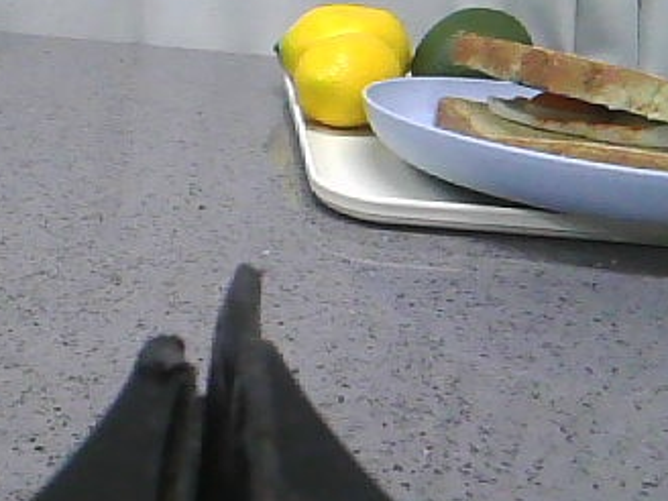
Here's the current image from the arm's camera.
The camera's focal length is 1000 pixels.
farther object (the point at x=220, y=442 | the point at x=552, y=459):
The point at x=552, y=459.
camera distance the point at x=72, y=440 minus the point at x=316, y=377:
-2.1 inches.
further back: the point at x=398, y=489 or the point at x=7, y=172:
The point at x=7, y=172.
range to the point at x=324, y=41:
24.0 inches.
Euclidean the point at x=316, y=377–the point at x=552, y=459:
3.0 inches.
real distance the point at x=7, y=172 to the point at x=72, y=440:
8.9 inches.
